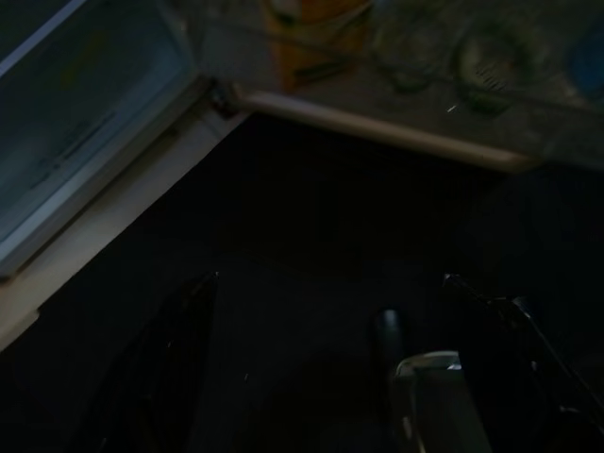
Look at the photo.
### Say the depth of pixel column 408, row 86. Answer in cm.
Maybe 27.5 centimetres.

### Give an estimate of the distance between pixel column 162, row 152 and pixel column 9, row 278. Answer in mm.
The distance is about 311 millimetres.

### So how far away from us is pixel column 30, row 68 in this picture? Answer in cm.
Looks like 36.3 centimetres.

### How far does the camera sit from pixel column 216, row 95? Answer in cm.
The depth is 58.9 centimetres.

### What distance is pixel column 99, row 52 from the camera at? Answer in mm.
Close to 423 millimetres.

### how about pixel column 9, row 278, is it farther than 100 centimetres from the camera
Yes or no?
No.

